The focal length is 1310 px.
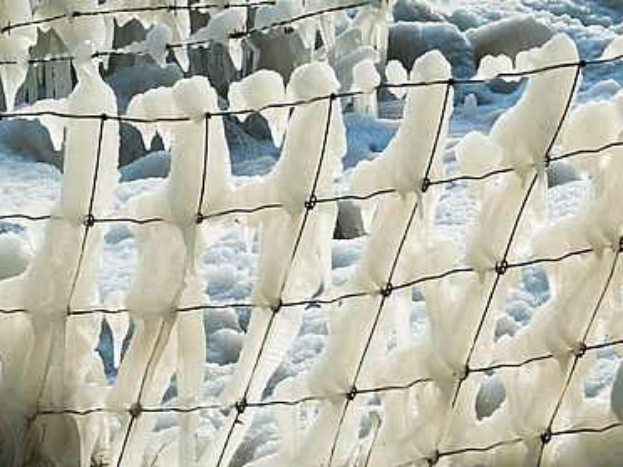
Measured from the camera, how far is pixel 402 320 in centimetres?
305

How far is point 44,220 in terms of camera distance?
115 inches

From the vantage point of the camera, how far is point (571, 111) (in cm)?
290

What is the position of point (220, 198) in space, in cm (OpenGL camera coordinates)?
(-20, 8, -283)

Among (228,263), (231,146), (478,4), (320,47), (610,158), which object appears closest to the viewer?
(610,158)

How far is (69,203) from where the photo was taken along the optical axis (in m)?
2.85

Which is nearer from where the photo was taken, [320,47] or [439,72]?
[439,72]

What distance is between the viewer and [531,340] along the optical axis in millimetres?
3012

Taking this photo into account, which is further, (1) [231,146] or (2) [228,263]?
(1) [231,146]

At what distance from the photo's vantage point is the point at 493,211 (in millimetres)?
2913

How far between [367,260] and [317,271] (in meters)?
0.11

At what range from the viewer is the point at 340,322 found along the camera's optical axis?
297cm

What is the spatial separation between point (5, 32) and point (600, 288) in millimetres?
1427

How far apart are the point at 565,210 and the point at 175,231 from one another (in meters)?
3.19

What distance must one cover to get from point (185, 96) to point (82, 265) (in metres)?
0.45

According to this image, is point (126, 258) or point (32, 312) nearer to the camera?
point (32, 312)

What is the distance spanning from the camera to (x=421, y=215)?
2.89 metres

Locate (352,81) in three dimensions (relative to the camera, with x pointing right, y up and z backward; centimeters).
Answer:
(10, 37, -315)

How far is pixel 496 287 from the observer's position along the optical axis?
2.94m

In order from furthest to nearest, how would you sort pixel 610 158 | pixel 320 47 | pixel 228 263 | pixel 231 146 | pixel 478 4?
pixel 478 4, pixel 320 47, pixel 231 146, pixel 228 263, pixel 610 158

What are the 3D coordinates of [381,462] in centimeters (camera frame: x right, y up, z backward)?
(16, -52, -304)

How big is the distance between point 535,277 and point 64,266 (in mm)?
2531

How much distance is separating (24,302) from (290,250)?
62 cm
